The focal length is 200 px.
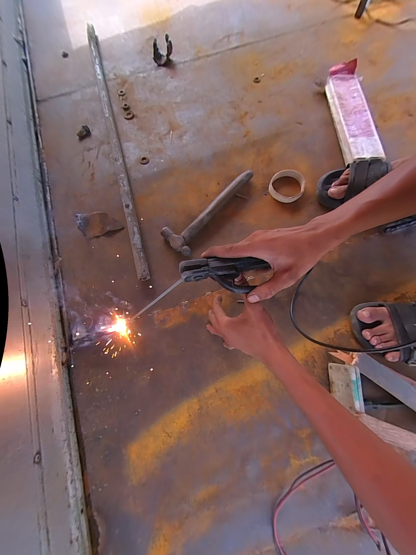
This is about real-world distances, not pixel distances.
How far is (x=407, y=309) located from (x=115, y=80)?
3.353ft

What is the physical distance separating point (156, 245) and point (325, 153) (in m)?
0.524

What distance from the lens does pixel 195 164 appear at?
53.9 cm

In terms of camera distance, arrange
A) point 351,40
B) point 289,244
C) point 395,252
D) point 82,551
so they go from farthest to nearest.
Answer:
point 351,40 > point 395,252 > point 82,551 > point 289,244

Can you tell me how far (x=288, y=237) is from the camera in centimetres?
25.7

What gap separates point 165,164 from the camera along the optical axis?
1.775ft

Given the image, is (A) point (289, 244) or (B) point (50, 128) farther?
(B) point (50, 128)

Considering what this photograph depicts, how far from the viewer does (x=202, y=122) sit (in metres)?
0.577

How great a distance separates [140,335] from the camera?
41.5 cm

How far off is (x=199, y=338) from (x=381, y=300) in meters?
0.404

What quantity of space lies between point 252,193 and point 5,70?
809mm

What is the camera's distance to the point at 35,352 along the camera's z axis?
35.8 cm

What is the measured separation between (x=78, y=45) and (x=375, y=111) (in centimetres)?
105.9

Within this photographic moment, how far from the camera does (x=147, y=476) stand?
34.9 cm

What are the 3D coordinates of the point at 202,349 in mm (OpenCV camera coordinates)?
(-11, 148, 404)

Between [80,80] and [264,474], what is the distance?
1.164 m

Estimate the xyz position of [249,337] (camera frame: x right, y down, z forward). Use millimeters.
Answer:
(60, 88, 285)

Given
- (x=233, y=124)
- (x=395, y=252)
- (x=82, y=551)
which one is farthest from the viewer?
(x=233, y=124)

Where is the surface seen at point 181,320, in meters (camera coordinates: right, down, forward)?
(-0.058, 0.093, 0.424)

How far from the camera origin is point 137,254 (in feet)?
1.460

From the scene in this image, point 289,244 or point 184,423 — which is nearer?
point 289,244

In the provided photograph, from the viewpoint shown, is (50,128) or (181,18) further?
(181,18)

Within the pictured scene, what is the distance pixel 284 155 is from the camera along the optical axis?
1.770ft
